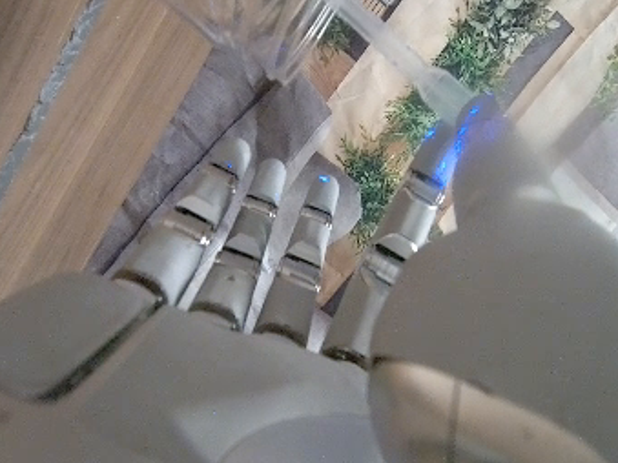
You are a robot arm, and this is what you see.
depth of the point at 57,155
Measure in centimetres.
approx. 30.7 centimetres
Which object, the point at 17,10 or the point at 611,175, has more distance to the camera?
the point at 611,175
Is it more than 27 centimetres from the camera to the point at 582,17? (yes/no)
yes
